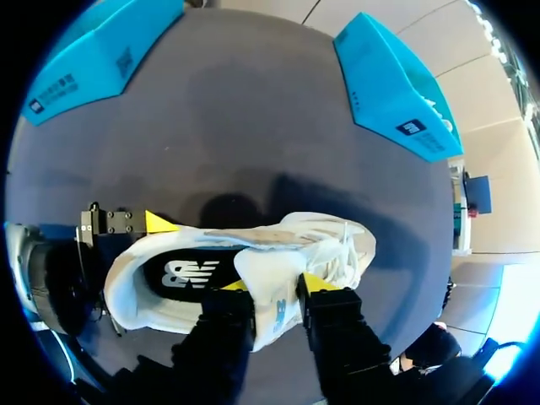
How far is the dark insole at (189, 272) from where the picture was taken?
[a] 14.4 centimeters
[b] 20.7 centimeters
a
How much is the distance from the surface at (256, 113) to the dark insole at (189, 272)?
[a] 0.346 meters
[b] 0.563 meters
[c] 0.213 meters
c
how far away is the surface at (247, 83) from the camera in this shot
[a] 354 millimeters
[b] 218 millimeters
b
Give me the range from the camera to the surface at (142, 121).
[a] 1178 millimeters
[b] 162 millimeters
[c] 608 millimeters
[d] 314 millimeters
b
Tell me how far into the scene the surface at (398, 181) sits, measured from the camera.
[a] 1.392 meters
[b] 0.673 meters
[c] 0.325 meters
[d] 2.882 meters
c
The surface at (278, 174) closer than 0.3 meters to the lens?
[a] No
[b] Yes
b
